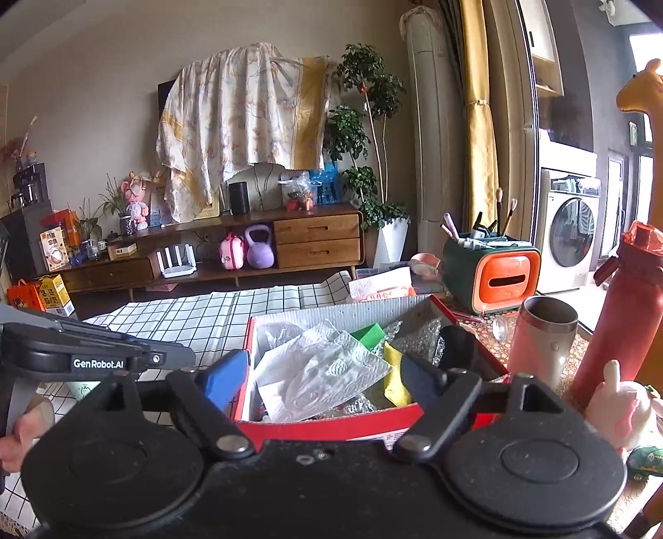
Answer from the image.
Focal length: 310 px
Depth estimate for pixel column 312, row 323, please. Approximately 0.46 m.
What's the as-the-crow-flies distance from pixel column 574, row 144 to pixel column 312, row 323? Approximately 2.43 m.
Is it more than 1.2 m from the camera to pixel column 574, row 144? Yes.
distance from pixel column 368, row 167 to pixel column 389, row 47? Approximately 0.94 m.
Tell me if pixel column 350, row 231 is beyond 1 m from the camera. Yes.
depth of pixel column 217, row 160 Approximately 1.82 m.
